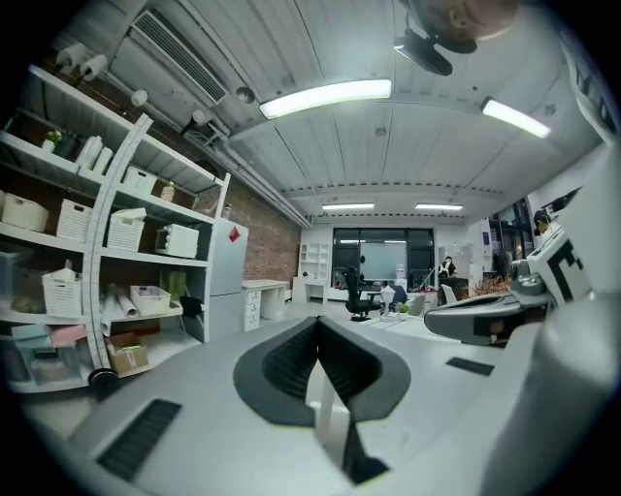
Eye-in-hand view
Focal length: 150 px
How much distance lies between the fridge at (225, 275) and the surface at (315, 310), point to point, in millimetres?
Close to 2460 millimetres.
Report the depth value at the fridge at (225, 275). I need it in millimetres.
The depth is 1440 millimetres.
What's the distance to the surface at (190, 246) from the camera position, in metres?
It's about 1.056 metres away.
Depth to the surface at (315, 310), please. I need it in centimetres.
Looks like 332.0 centimetres.
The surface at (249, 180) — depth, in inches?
86.9 inches or so.
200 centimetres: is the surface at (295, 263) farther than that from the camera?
yes
